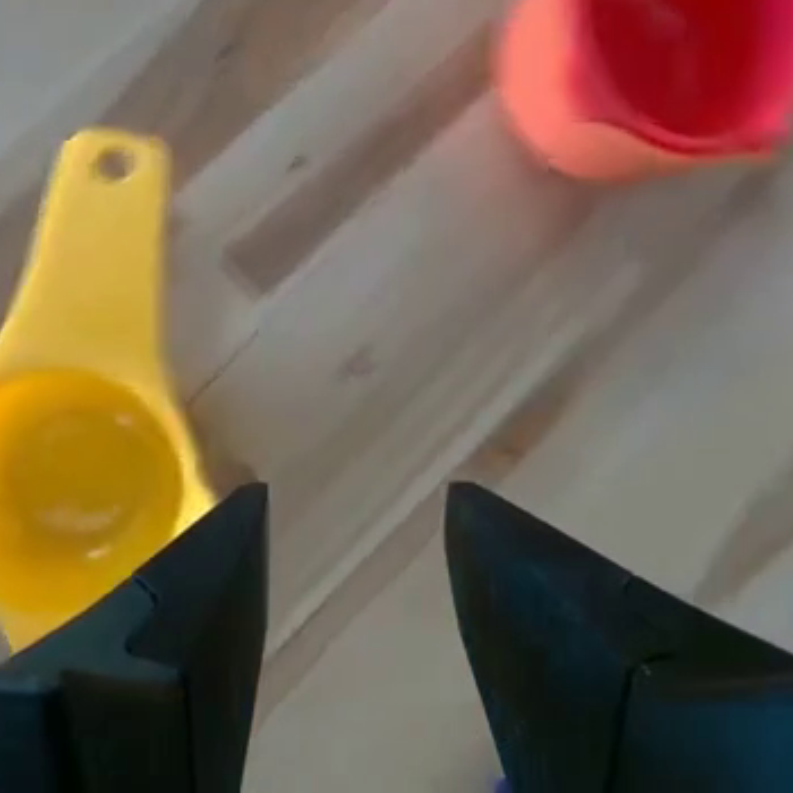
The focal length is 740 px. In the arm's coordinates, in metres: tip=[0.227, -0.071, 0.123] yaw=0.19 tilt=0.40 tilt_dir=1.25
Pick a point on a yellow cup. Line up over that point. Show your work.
Yellow cup: at (60, 476)
Spot straight below the gripper: (246, 448)
Error right in the picture ≈ -0.058 m
Error up in the picture ≈ -0.006 m
Picture right, in the arm's axes = (cos(yaw), sin(yaw)) = (cos(0.19), sin(0.19)) = (0.982, 0.189)
Picture up, in the arm's axes = (-sin(yaw), cos(yaw)) = (-0.189, 0.982)
Move = error right × picture right + error up × picture up = -0.058 × (0.982, 0.189) + (-0.006) × (-0.189, 0.982) = (-0.056, -0.017) m
Target = tip + move = (0.227, -0.071) + (-0.056, -0.017) = (0.171, -0.088) m
Distance to move = √((-0.056)² + (-0.017)²) = 0.059 m
Lined up before the move (within 0.02 m)? 0.059 ≥ 0.02, so no
